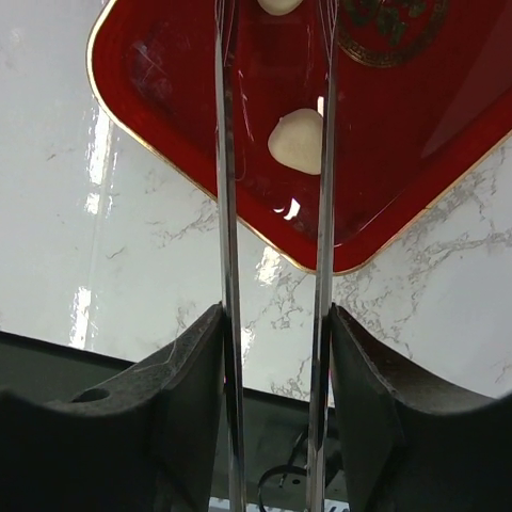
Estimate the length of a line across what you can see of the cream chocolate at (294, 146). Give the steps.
Physical size ≈ 2.7 cm
Endpoints: (294, 169), (296, 111)
Apparent size = √((296 − 294)² + (169 − 111)²) = 58 px
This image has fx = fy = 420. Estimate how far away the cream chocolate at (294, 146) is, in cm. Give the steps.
Depth = focal length × physical size / apparent size = 420 × 2.7 / 58 = 19.6 cm
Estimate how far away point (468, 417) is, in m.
0.042
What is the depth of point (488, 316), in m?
0.269
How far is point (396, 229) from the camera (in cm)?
21.6
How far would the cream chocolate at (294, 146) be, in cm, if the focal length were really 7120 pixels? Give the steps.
Depth = focal length × physical size / apparent size = 7120 × 2.7 / 58 = 331.4 cm
